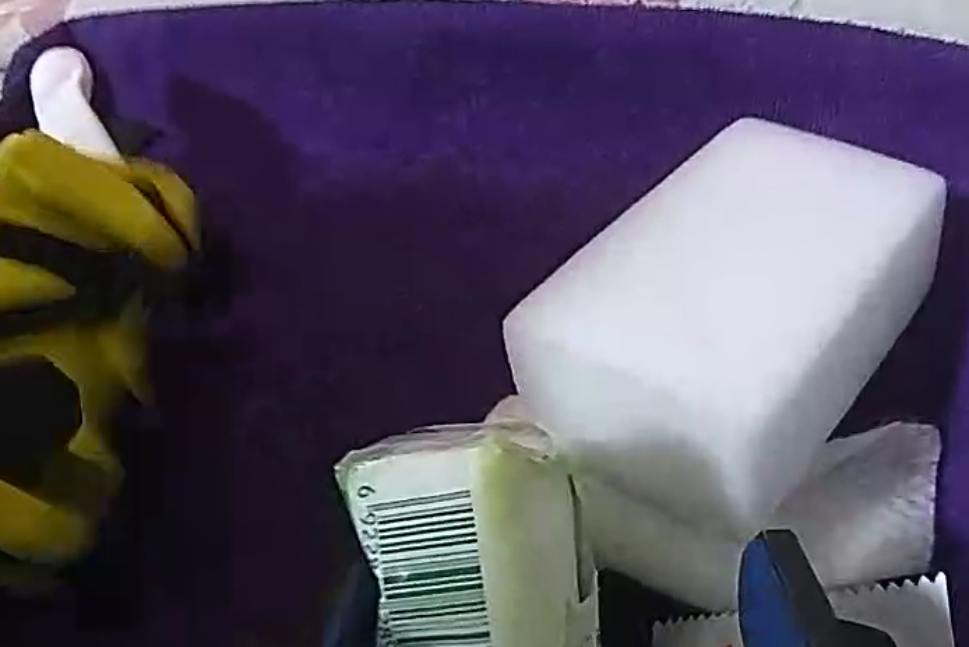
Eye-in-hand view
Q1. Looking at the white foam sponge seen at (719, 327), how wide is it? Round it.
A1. 2 in

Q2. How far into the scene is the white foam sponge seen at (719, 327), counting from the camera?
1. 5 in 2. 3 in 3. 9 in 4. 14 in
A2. 1

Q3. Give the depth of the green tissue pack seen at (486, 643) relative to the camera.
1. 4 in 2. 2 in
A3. 1

